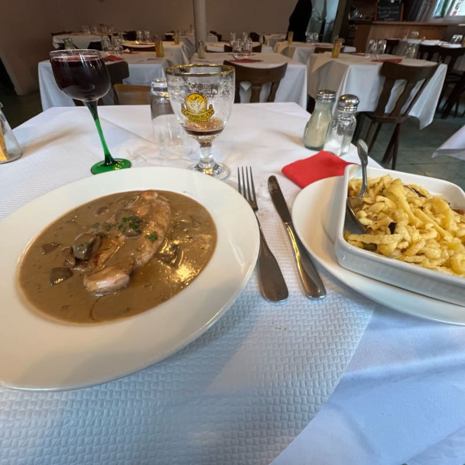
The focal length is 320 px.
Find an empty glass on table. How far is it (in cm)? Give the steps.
Location: (202, 107)
Edge pixels: (196, 64), (213, 175)
Span in pixels = sqrt((213 - 196)^2 + (175 - 64)^2) = 112 px
Real span ≈ 16.0 cm
Depth = focal length * real span / span in pixels = 320 * 16.0 / 112 = 45.7 cm
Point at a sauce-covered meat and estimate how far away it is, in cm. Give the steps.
Location: (118, 255)
Edge pixels: (22, 288), (214, 224)
Span in pixels = sqrt((214 - 22)^2 + (288 - 224)^2) = 202 px
Real span ≈ 19.9 cm
Depth = focal length * real span / span in pixels = 320 * 19.9 / 202 = 31.5 cm
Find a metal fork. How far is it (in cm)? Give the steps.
Location: (265, 254)
Edge pixels: (242, 167), (278, 301)
Span in pixels = sqrt((278 - 242)^2 + (301 - 167)^2) = 139 px
Real span ≈ 14.1 cm
Depth = focal length * real span / span in pixels = 320 * 14.1 / 139 = 32.5 cm
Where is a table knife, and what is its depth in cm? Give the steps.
Location: (297, 246)
Edge pixels: (269, 177), (318, 298)
Span in pixels = sqrt((318 - 269)^2 + (298 - 177)^2) = 131 px
Real span ≈ 13.6 cm
Depth = focal length * real span / span in pixels = 320 * 13.6 / 131 = 33.2 cm
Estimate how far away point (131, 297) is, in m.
0.285
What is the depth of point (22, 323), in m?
0.254
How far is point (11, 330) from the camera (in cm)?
24.9
